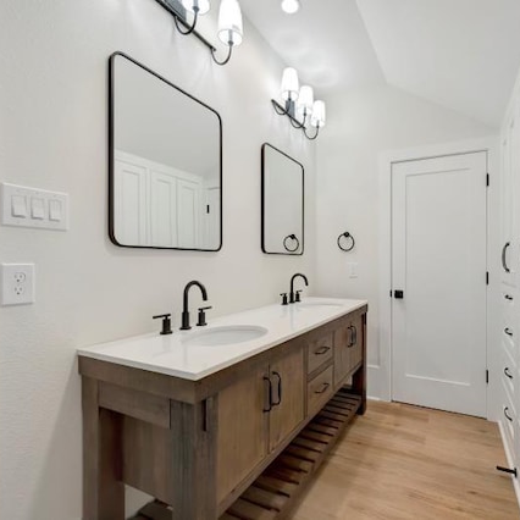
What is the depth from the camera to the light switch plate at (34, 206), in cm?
102.4
